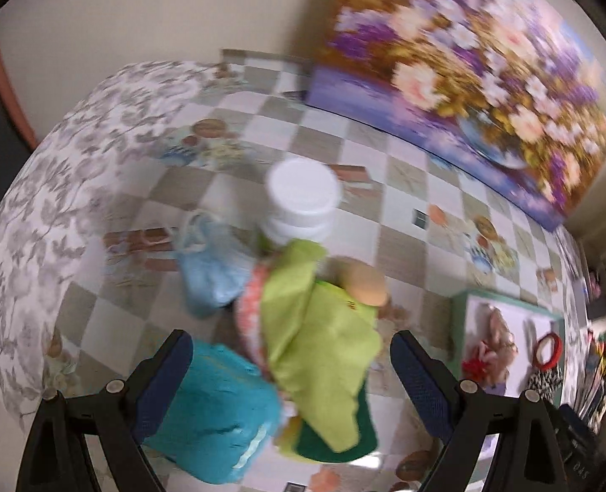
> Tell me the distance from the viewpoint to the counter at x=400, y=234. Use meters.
0.288 m
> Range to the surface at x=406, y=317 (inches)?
9.7 in
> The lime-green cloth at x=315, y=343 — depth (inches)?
6.9 in
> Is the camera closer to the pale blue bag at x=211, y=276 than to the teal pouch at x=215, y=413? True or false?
False
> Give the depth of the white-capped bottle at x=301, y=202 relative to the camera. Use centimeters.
16.2 cm
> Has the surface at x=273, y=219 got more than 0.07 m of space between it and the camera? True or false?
True
